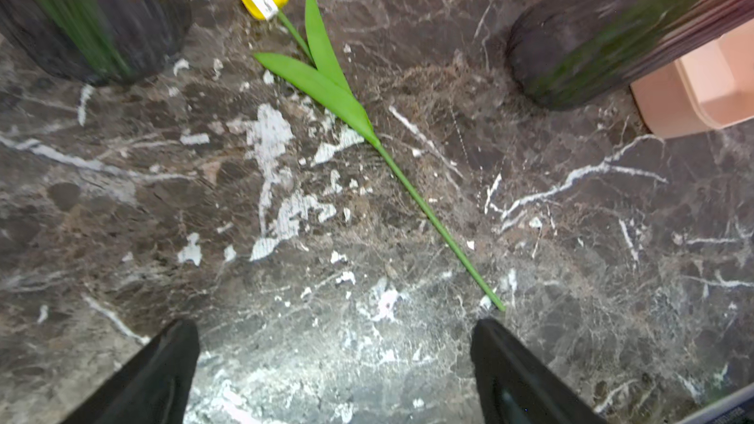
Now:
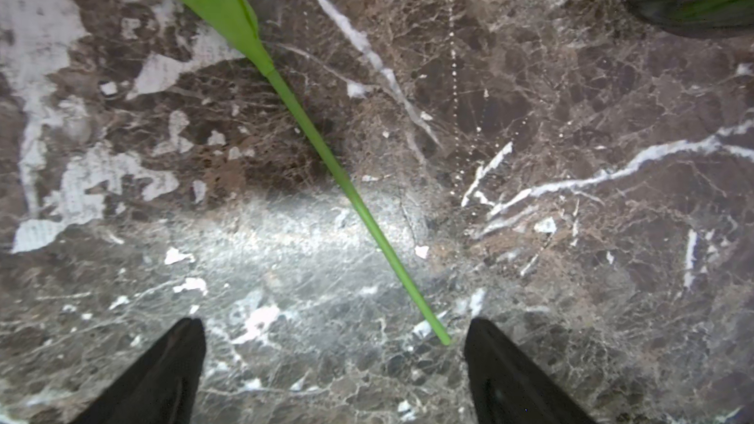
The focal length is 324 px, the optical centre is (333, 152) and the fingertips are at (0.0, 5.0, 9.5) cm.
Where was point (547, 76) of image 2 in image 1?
[506, 138]
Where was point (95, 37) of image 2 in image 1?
[297, 138]
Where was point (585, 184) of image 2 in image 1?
[547, 195]
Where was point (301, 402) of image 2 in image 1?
[421, 371]
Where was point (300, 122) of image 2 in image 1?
[394, 171]
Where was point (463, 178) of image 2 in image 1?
[481, 196]
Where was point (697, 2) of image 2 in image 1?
[561, 93]
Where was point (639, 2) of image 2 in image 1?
[535, 98]
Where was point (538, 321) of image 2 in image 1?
[555, 292]
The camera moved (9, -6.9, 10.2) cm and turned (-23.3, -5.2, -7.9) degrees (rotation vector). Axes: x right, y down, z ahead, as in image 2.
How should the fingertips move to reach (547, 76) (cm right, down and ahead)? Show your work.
Same point in image 1: (506, 138)
Lens distortion: small, but non-square pixels can throw off triangulation
Depth by eye ≈ 15.6 cm
Right of the camera ≈ 10.3 cm
Down from the camera ≈ -3.4 cm
Offset = (right, down, depth) - fingertips = (10.3, -3.4, 15.6) - (0.0, 5.0, 9.5) = (10.3, -8.4, 6.1) cm
Between the fingers? no
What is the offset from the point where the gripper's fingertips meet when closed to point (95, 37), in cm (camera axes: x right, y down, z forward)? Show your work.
Same point in image 1: (297, 138)
Lens distortion: small
Without the rotation = (297, 138) rotated by (23.3, 5.2, 7.9) degrees = (337, -7)
Parallax in x = 337 - 95 = 242 px
Pixels from centre = 337 - 333 = 4 px
Depth = (focal length × move right - pixels from centre × move ahead) / parallax = (324 × 9 - 4 × 10.2) / 242 = (2916 - 40.8) / 242 = 2875.2 / 242 = 11.9 cm
Right of the camera ≈ -8.8 cm
Down from the camera ≈ -4.0 cm
Offset = (right, down, depth) - fingertips = (-8.8, -4.0, 11.9) - (0.0, 5.0, 9.5) = (-8.8, -9.0, 2.4) cm
Between the fingers? no
